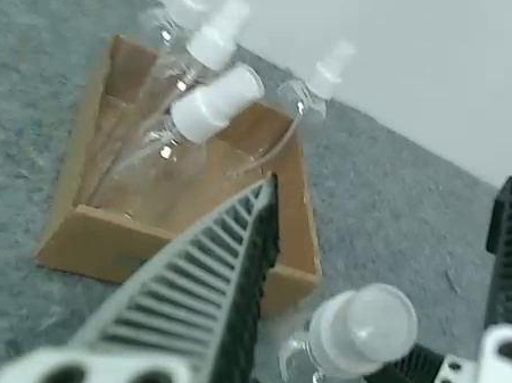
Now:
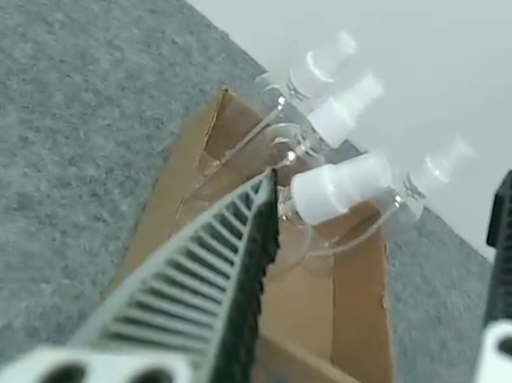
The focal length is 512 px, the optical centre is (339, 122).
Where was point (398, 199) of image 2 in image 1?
[301, 105]
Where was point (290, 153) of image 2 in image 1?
[181, 84]
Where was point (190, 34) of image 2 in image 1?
out of view
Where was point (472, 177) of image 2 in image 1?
[391, 73]
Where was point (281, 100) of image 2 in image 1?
[165, 35]
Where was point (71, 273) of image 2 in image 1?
[1, 227]
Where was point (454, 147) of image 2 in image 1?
[341, 50]
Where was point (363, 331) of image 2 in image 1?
[293, 225]
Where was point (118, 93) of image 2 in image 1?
[13, 58]
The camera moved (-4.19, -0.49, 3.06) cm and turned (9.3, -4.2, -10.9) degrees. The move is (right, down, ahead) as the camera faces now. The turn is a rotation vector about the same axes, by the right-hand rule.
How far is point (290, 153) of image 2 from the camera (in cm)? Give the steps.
In image 1: (181, 84)
Lens distortion: small
With the camera's turn undone = (181, 84) rotated by (-9.3, 4.2, 10.9) degrees = (224, 142)
Disparity in x = 224 - 290 = -66 px
Pixels from centre = 224 - 339 = -115 px
Depth = (focal length * move right - pixels from centre * move ahead) / disparity = (512 * (-4.19) - (-115) * 3.06) / (-66) = (-2145.28 - (-351.9)) / (-66) = -1793.38 / (-66) = 27.2 cm
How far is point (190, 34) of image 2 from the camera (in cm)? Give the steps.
In image 1: out of view, so can't triangulate
Depth: about 44.1 cm
